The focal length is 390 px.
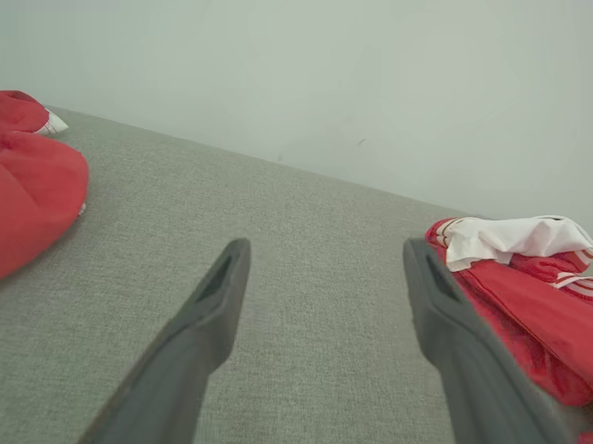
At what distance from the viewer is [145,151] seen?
379mm

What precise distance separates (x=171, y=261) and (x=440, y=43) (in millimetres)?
500

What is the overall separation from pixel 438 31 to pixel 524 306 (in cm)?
42.6

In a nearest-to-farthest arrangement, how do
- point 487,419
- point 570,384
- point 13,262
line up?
point 487,419 → point 13,262 → point 570,384

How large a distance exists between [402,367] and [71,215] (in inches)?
8.79

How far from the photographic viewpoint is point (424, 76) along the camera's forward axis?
0.572 metres

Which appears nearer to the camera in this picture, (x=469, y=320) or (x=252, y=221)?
(x=469, y=320)

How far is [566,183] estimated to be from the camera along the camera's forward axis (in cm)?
69.3

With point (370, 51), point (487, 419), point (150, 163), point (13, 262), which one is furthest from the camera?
point (370, 51)

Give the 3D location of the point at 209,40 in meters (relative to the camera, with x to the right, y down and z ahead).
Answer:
(-0.120, -0.248, 0.530)

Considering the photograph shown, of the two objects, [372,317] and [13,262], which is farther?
[372,317]

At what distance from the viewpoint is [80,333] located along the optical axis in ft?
0.677

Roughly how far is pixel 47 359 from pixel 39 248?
64 mm

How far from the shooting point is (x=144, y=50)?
533mm

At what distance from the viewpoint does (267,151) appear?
24.73 inches

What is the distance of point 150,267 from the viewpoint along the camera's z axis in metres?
0.253

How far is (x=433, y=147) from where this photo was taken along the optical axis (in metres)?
0.638

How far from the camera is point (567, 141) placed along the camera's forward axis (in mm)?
646

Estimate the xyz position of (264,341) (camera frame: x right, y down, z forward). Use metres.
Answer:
(-0.019, 0.070, 0.232)

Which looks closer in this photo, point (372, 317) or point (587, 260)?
point (372, 317)

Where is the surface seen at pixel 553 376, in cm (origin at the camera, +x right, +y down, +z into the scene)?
(18.1, 10.9, 26.3)

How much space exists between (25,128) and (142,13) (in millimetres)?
275

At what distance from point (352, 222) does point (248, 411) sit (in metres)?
0.210
